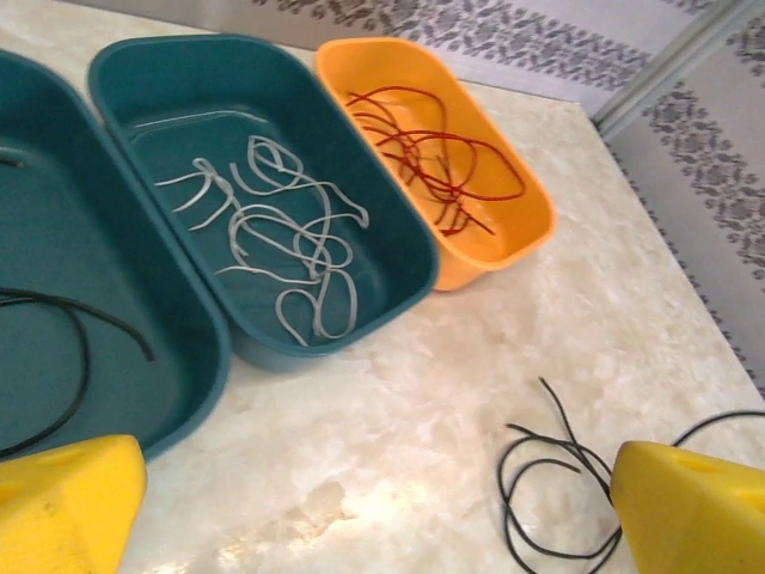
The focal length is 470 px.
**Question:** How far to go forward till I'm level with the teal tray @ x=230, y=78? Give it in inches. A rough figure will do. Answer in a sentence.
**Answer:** The forward offset of the teal tray @ x=230, y=78 from the gripper's fingertips along the tool axis is 13in.

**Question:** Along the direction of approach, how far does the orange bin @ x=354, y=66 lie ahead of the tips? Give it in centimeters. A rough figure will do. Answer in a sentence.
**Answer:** Along the tool axis, the orange bin @ x=354, y=66 sits beyond the tool tip by 42cm.

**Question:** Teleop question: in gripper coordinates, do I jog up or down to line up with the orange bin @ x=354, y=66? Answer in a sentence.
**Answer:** In the gripper frame, the vertical direction toward the orange bin @ x=354, y=66 is up.

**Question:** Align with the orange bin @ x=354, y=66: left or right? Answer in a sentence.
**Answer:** To line up with the orange bin @ x=354, y=66, the gripper must shift left.

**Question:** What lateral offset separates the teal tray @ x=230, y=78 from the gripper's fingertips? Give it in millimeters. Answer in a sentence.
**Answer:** With respect to the gripper tips, the lateral displacement of the teal tray @ x=230, y=78 is 118mm to the left.

